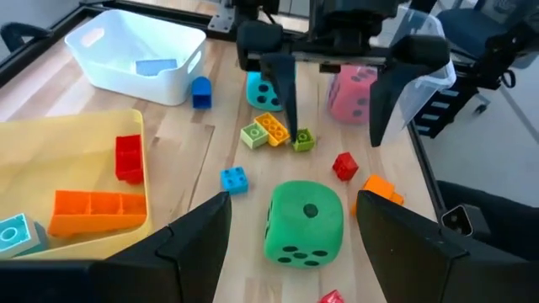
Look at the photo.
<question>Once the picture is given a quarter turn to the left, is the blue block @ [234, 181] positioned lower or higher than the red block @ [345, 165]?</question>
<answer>Lower.</answer>
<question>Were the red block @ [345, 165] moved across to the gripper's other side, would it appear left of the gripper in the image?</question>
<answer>Yes.</answer>
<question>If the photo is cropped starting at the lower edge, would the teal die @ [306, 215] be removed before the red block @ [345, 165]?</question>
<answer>Yes.</answer>
